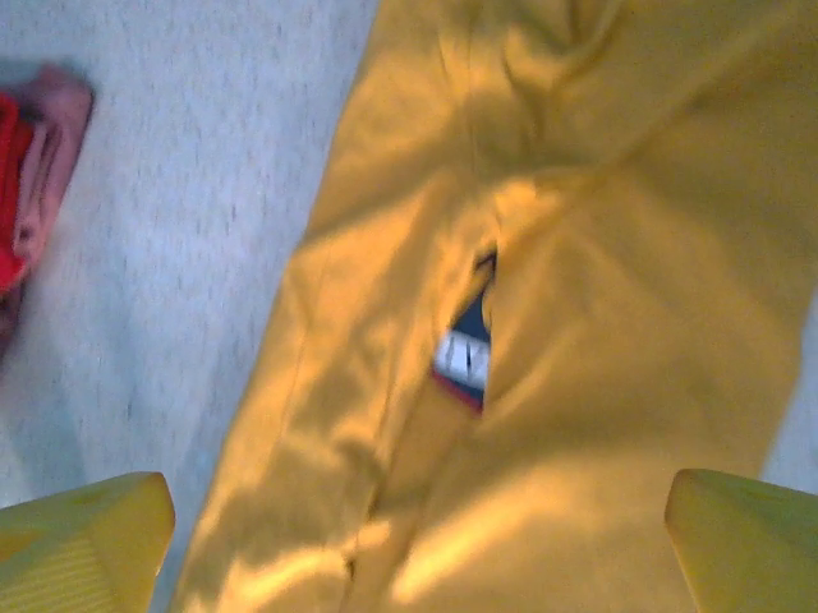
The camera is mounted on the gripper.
**Question:** Tapping the red tee near (7, 166) on its right side as the camera sees it: will that move the red tee near (7, 166) away from the yellow tee near (588, 256)?
**Answer:** yes

**Question:** Measuring the yellow tee near (588, 256)'s sideways offset from the gripper along the camera's left-to-right axis, is it negative or positive?
**Answer:** positive

**Question:** If this photo were mirrored by mistake, on which side of the red tee near (7, 166) would the dark logo near (467, 351) appear, left or right?
**Answer:** left

